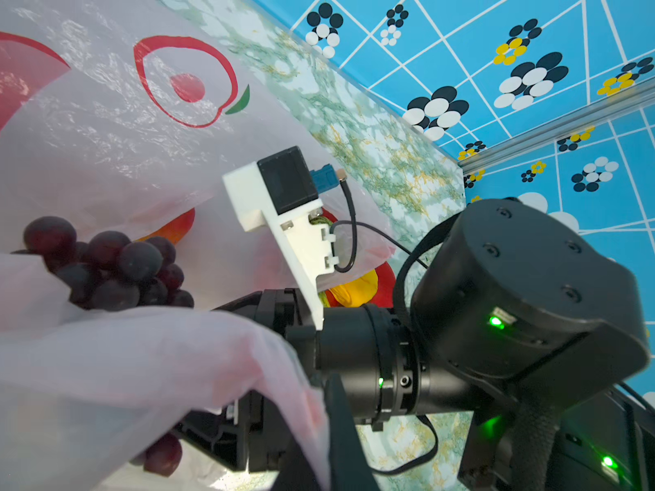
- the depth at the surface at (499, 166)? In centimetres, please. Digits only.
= 77.5
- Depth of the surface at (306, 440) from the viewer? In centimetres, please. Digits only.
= 7.1
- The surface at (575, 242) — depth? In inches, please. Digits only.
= 4.5
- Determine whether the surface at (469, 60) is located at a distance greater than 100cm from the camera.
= no
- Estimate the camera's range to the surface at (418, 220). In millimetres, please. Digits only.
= 609
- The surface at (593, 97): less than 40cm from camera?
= no
